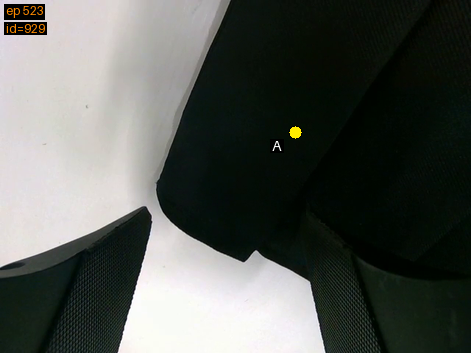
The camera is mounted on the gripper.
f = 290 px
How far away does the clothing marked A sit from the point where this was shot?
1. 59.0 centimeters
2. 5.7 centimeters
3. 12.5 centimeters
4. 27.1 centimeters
3. 12.5 centimeters
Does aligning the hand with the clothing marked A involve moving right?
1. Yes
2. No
1. Yes
